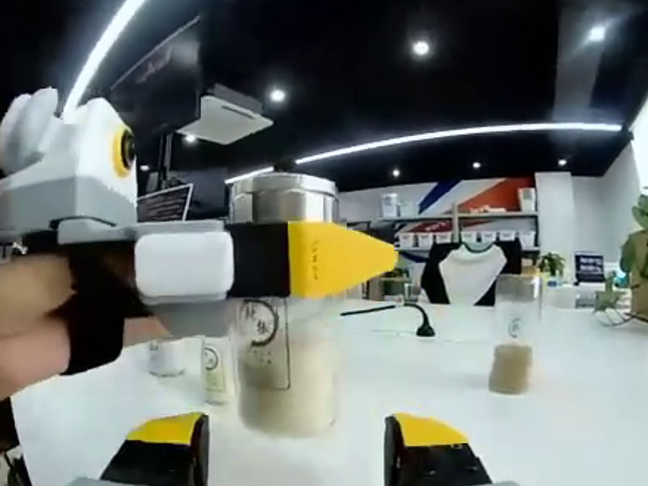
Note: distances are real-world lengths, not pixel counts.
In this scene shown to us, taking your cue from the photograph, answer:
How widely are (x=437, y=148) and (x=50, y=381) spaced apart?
5354mm

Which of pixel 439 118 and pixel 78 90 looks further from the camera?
pixel 439 118

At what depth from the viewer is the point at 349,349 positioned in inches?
18.65

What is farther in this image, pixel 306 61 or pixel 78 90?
pixel 306 61

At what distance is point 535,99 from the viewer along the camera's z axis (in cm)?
281.1

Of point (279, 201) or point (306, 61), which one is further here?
point (306, 61)

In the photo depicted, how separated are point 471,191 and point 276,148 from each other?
129.38 inches

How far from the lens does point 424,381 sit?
1.033ft

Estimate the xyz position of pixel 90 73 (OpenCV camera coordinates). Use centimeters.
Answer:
(-190.1, -153.4, 180.8)

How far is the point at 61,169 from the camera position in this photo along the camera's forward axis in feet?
0.29

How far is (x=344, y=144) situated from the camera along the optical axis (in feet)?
15.33

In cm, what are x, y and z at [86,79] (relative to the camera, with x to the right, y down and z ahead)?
(-199.4, -152.6, 185.7)

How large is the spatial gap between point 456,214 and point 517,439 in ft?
16.55

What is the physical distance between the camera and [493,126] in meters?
3.19

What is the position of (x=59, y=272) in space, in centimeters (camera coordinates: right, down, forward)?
(-10.1, 0.8, 8.8)

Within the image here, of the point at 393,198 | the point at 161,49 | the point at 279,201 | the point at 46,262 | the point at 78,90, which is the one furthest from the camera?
the point at 393,198

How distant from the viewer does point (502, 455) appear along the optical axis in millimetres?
151

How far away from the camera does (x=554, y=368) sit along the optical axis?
0.31 m

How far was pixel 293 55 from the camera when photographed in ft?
8.88

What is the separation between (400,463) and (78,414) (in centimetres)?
26.3

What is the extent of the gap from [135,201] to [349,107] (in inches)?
154.63

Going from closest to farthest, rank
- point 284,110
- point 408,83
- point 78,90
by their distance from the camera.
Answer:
point 78,90
point 408,83
point 284,110

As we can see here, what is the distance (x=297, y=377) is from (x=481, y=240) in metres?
5.04
